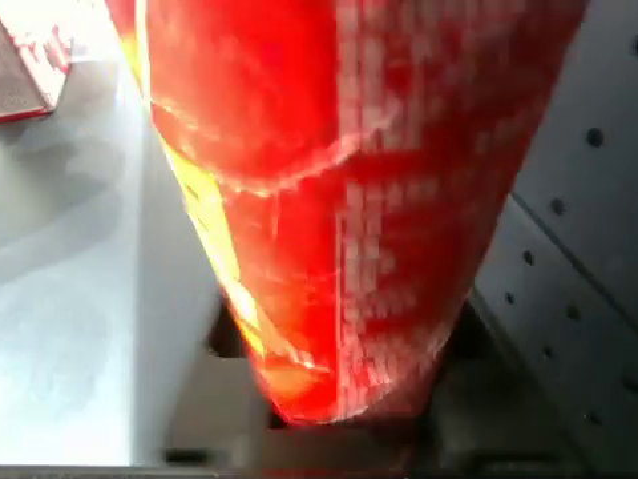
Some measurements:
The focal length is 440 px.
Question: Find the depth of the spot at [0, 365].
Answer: 185 mm

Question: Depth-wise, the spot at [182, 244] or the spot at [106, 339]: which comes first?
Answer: The spot at [106, 339]

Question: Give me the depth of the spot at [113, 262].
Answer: 224 mm

